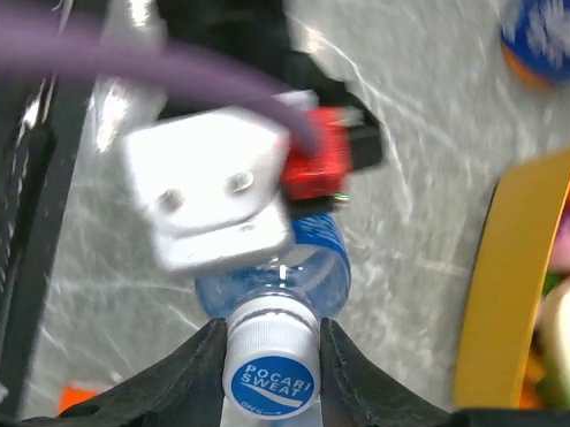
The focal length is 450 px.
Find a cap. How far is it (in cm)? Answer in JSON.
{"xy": [273, 357], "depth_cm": 12.9}
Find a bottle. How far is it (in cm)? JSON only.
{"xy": [273, 304], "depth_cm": 14.1}
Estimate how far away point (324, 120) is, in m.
0.11
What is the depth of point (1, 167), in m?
0.38
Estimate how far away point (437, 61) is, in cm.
43.6
